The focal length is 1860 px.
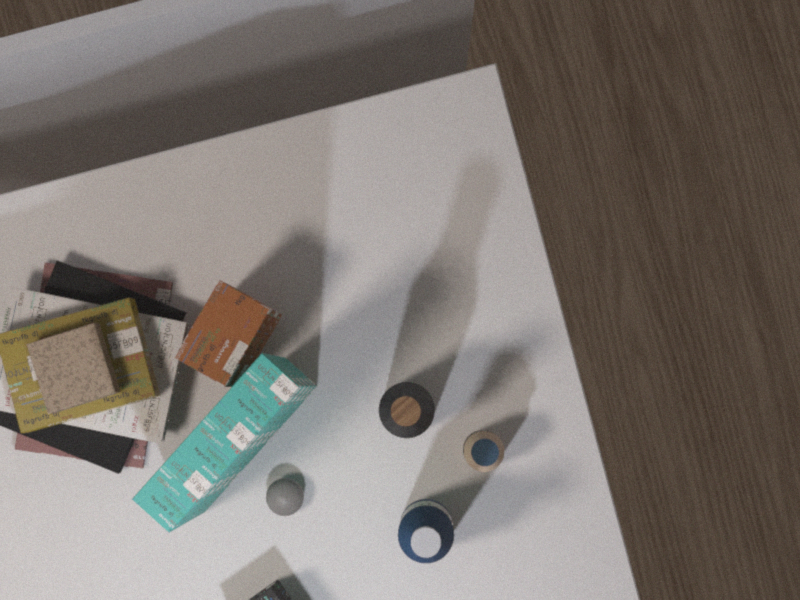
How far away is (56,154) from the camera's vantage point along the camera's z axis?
8.655 ft

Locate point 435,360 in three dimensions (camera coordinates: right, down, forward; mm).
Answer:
(40, 69, 2112)

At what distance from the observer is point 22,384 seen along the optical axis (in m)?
2.018

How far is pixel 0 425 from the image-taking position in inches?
81.95

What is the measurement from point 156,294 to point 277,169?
7.79 inches

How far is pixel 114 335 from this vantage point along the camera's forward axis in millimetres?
2018

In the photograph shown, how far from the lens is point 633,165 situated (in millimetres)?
2966

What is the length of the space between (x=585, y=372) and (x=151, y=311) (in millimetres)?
1045

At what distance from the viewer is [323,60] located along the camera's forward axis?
2.462m

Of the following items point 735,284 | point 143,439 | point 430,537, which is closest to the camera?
point 430,537

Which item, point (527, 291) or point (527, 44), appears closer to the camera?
point (527, 291)

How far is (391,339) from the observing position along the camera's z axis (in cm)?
211.4

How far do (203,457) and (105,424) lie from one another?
274 mm

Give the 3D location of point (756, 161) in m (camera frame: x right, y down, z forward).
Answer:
(0.568, -0.221, 2.963)

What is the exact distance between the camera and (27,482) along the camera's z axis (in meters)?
2.113

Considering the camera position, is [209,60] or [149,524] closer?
[149,524]

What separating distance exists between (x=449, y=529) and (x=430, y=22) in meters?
0.744

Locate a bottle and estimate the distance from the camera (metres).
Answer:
(483,450), 2.007 metres
